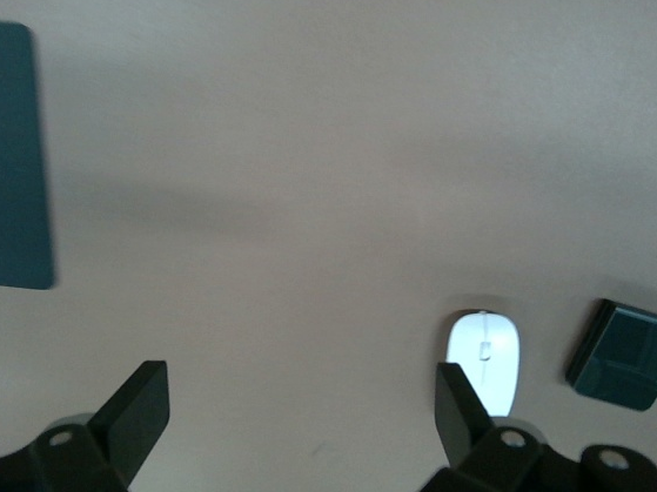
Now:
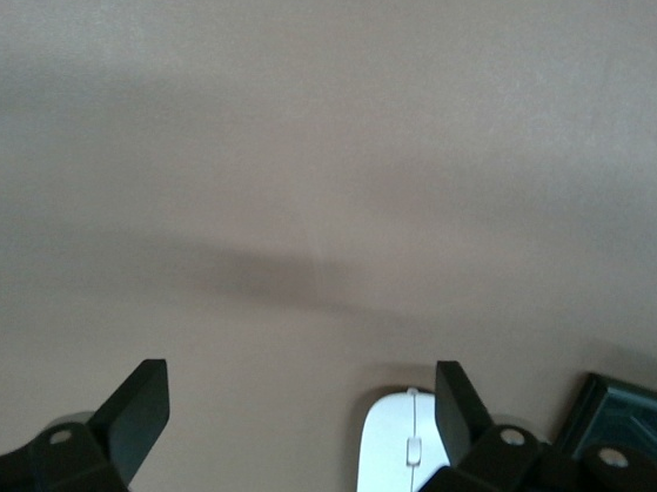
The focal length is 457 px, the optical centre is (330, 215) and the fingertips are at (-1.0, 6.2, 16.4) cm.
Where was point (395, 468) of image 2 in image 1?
[473, 361]
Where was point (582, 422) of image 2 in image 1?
[598, 331]
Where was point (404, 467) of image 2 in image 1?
[478, 361]
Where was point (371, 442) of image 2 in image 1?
[456, 345]
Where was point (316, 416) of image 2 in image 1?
[416, 330]
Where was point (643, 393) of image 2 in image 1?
[641, 312]
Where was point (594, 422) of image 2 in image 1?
[606, 330]
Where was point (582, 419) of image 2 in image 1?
[598, 329]
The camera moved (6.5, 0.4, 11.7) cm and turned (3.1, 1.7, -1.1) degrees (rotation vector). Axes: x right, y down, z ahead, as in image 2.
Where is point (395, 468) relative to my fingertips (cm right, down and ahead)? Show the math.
Match in image 1: (473, 361)
Lens distortion: small
With the camera's turn undone = (473, 361) rotated by (-3.1, -1.7, 1.1) degrees = (458, 390)
Parallax in y = 390 - 468 = -78 px
Pixels from centre = 390 - 215 = 175 px
Depth = (focal length * move down - pixels from centre * move ahead) / parallax = (457 * 0.4 - 175 * 11.7) / (-78) = (182.8 - 2047.5) / (-78) = -1864.7 / (-78) = 23.9 cm
Right of the camera = (x - centre x) * depth / focal length = (395 - 330) * 23.9 / 457 = 3.4 cm
Down from the camera = (y - centre y) * depth / focal length = (468 - 215) * 23.9 / 457 = 13.2 cm
Offset = (right, down, depth) - fingertips = (3.4, 13.2, 23.9) - (-1.0, 6.2, 16.4) = (4.4, 7.0, 7.5) cm
If I closed now, would that point be between the fingertips? no
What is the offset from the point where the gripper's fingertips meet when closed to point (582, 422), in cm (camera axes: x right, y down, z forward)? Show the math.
Match in image 1: (598, 331)
Lens distortion: small
With the camera's turn undone = (598, 331) rotated by (-3.1, -1.7, 1.1) degrees = (582, 361)
Parallax in y = 361 - 422 = -61 px
Pixels from centre = 361 - 215 = 146 px
Depth = (focal length * move down - pixels from centre * move ahead) / parallax = (457 * 0.4 - 146 * 11.7) / (-61) = (182.8 - 1708.2) / (-61) = -1525.4 / (-61) = 25.0 cm
Right of the camera ~ 13.9 cm
Down from the camera ~ 11.5 cm
Offset = (right, down, depth) - fingertips = (13.9, 11.5, 25.0) - (-1.0, 6.2, 16.4) = (14.9, 5.3, 8.6) cm
If I closed now, would that point be between the fingertips? no
